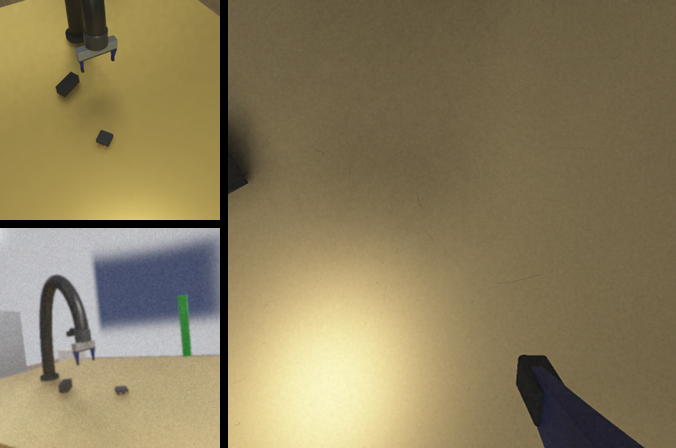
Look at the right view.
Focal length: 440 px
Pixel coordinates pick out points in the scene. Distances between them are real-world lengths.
[request] From point (344, 440), how far is point (453, 246)?
[reply] 119 mm
[request] From point (607, 380), how far is point (424, 387)?
[reply] 93 mm
[request] From point (259, 275), how far is point (484, 296)?
[reply] 109 mm
